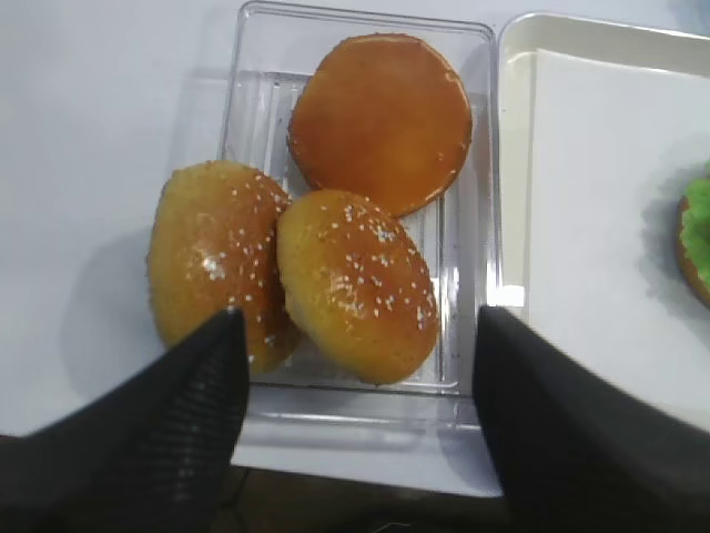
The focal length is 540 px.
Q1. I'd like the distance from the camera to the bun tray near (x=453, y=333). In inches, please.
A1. 11.0in from the camera.

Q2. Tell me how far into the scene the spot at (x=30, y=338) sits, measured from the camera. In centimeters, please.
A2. That's 26.4cm.

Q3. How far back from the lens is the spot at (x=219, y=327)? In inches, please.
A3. Roughly 4.2in from the viewpoint.

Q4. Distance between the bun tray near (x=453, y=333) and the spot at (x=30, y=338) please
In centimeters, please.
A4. Roughly 20.7cm in a straight line.

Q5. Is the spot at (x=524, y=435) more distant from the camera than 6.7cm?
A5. Yes

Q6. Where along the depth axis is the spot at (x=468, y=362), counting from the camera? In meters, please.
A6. Somewhere near 0.274m.

